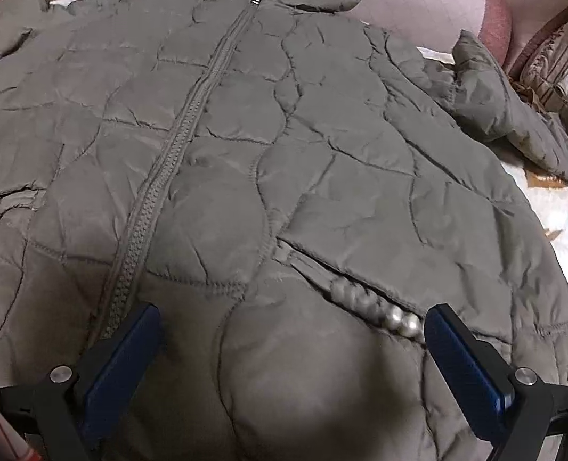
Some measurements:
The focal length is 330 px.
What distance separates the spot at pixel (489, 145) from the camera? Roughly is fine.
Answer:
32 cm.
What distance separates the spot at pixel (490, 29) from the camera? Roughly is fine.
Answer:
46 cm.
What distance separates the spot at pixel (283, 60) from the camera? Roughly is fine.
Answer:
28 cm.
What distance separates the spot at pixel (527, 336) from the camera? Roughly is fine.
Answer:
14 cm.
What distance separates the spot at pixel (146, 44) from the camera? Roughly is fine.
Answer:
24 cm.
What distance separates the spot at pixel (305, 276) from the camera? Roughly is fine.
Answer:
14 cm.
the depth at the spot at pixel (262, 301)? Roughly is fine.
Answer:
13 cm.
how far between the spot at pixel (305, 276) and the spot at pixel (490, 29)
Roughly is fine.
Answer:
66 cm.
